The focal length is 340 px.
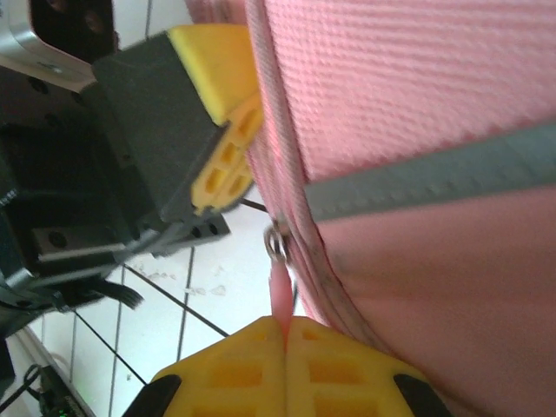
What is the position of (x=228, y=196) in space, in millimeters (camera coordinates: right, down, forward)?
(-20, -6, 137)

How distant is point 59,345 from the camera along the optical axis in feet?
1.486

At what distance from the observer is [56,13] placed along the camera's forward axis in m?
0.136

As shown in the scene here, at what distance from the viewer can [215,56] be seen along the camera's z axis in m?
0.104

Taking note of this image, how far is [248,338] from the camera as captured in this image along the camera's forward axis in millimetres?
78

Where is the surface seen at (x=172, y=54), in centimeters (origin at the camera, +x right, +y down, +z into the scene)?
(-3.2, -4.8, 10.5)

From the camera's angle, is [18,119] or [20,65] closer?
[18,119]

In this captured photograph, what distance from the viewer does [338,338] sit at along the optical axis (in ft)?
0.252

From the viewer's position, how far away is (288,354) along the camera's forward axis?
2.77 inches

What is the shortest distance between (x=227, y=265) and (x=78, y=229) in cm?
14.4

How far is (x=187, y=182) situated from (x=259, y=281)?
0.136 m

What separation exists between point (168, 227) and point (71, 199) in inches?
1.29

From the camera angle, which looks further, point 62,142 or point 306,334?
point 62,142

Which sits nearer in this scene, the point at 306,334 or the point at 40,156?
the point at 306,334

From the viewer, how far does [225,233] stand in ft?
0.566

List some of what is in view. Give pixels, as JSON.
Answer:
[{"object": "metal ring", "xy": [279, 243]}]

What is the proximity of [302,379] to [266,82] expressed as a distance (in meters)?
0.076

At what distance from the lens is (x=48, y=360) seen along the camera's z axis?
483 mm
